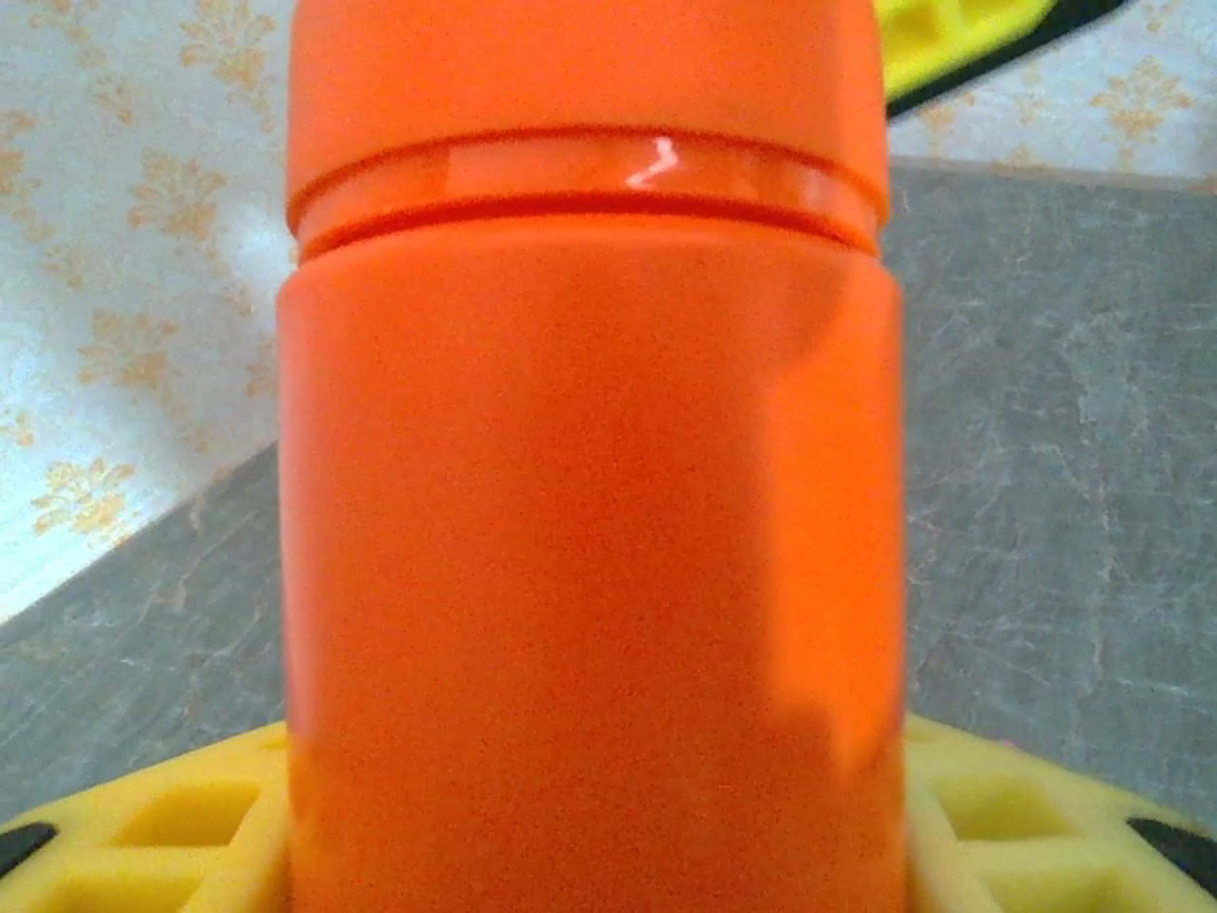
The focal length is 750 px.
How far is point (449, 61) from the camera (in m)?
0.05
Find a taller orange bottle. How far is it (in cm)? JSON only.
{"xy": [590, 314], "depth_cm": 4.8}
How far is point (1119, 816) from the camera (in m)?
0.06
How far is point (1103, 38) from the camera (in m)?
0.51
